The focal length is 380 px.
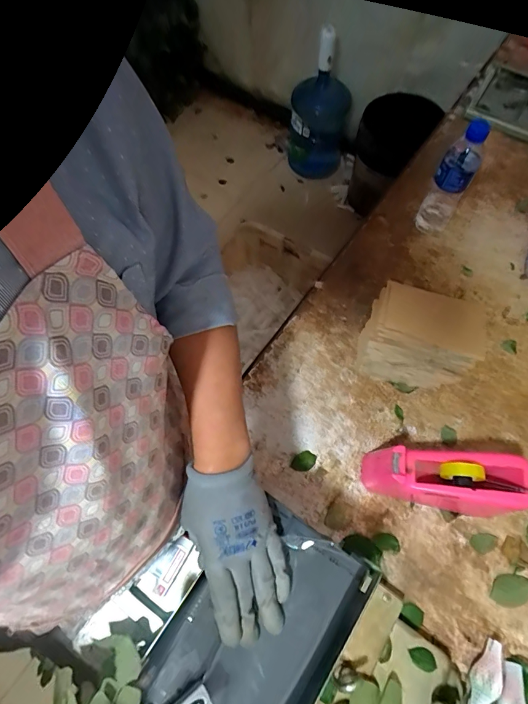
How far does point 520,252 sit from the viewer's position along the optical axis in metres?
0.712

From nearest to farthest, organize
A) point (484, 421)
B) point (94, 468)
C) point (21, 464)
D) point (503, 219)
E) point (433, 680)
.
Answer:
point (21, 464)
point (94, 468)
point (433, 680)
point (484, 421)
point (503, 219)

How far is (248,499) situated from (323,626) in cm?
15.1

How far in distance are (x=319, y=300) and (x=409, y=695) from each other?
574mm

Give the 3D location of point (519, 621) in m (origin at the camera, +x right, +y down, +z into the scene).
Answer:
(0.344, 0.362, 0.502)

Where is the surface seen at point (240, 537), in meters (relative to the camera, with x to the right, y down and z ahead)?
(-0.023, 0.180, 0.367)

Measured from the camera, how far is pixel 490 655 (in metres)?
0.482

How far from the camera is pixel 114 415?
10.81 inches

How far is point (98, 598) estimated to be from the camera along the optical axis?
37.5 cm

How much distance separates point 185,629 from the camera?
37.7 cm

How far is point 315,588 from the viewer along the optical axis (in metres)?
0.394

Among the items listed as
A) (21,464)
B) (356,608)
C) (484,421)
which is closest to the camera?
(21,464)

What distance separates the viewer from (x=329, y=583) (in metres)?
0.395

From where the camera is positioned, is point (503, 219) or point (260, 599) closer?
point (260, 599)

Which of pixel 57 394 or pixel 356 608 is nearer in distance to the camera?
pixel 57 394

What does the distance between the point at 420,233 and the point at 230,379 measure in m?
0.572

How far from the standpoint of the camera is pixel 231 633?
358mm

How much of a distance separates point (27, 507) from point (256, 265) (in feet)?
4.258

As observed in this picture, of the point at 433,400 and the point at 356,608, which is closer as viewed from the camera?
the point at 356,608

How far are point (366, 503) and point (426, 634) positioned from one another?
0.170 m

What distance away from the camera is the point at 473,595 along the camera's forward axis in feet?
1.694

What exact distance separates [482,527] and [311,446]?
274 mm

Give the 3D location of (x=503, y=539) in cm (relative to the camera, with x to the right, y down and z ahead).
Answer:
(34.7, 27.2, 54.2)
